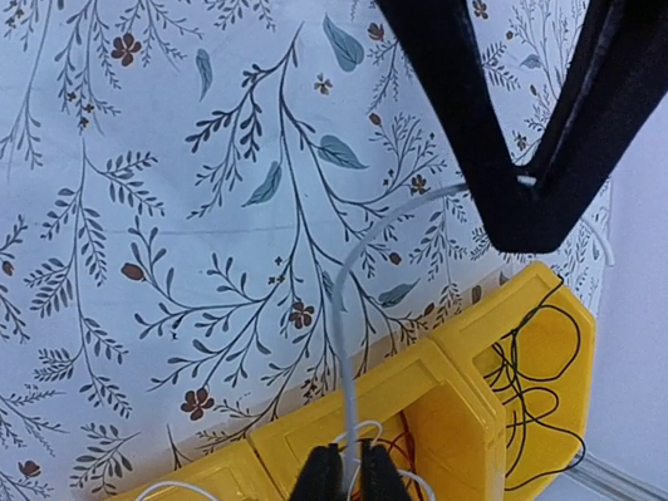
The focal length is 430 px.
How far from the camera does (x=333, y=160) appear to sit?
226 millimetres

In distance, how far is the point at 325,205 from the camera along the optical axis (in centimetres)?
22.9

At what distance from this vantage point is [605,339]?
46.7 cm

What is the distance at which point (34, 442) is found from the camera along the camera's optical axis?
0.168 metres

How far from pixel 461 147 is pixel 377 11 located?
191mm

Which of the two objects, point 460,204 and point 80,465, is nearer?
point 80,465

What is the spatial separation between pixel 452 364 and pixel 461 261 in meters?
0.083

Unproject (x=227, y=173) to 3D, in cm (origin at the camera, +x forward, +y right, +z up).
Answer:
(19.9, -5.1, 3.7)

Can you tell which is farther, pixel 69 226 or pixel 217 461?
pixel 217 461

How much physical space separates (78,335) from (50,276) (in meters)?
0.031

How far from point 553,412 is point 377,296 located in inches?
7.64

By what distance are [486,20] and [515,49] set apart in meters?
0.038

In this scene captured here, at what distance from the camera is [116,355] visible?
186 millimetres

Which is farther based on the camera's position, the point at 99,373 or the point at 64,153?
the point at 99,373

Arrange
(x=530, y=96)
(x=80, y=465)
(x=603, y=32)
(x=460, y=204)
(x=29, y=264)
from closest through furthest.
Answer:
(x=603, y=32)
(x=29, y=264)
(x=80, y=465)
(x=460, y=204)
(x=530, y=96)

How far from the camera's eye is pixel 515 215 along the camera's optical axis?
80mm

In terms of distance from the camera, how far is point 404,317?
0.274 m

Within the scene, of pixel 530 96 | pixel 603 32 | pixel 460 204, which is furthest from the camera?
pixel 530 96

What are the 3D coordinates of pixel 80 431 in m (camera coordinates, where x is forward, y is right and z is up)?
(0.181, -0.130, -0.093)

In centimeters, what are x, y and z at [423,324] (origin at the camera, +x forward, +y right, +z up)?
(28.4, 6.1, -5.0)

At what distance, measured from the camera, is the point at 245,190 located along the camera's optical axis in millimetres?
205

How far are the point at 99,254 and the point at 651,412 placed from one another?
0.595m

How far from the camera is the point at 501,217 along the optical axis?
0.268ft
